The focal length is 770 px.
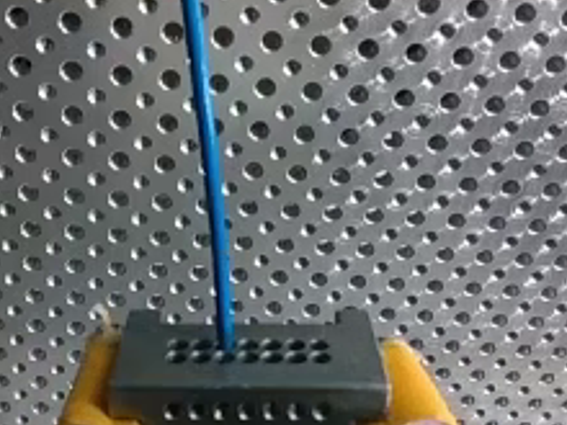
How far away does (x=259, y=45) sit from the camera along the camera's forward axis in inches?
12.61

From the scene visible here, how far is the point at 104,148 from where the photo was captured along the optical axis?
33.9 cm

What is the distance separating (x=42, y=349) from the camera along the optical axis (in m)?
0.40

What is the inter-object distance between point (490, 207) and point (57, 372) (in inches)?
9.45

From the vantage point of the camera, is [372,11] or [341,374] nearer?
[341,374]

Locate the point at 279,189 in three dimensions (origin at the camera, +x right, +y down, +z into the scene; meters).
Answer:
(-0.002, -0.011, 0.360)

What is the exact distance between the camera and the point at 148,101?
1.091 feet

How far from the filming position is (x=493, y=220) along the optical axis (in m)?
0.39

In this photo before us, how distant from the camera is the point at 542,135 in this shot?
1.171 ft

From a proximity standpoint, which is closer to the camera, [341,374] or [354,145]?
[341,374]

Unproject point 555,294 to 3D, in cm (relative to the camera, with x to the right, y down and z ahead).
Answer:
(14.1, 4.3, 41.2)

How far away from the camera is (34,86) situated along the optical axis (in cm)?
32.0

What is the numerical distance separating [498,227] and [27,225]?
0.23 m

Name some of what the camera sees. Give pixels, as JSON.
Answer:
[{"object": "connector", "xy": [251, 359]}]

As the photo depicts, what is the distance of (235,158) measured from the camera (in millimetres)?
348

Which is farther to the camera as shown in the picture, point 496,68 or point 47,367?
point 47,367

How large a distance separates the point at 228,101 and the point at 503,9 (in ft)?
0.38

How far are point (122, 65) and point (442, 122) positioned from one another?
0.461ft
